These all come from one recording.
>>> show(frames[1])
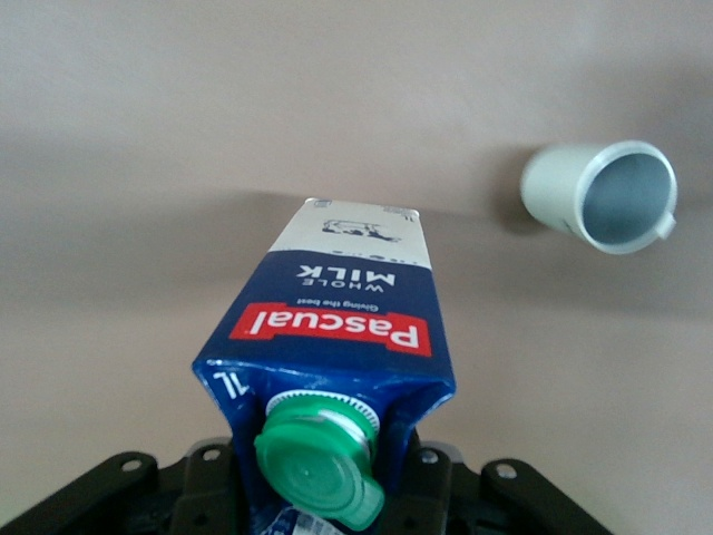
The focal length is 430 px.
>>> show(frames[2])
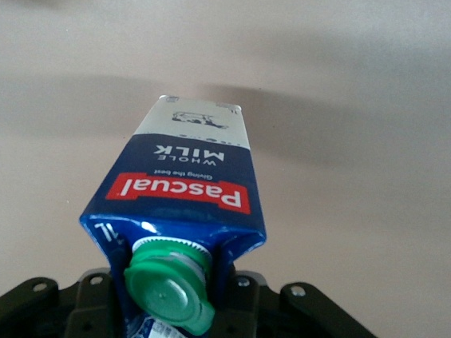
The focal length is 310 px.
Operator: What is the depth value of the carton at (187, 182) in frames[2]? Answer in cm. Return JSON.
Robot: {"result_cm": 13.7}
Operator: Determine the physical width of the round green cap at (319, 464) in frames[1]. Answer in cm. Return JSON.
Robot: {"result_cm": 2.9}
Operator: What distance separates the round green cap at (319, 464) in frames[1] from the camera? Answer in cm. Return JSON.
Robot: {"result_cm": 10.4}
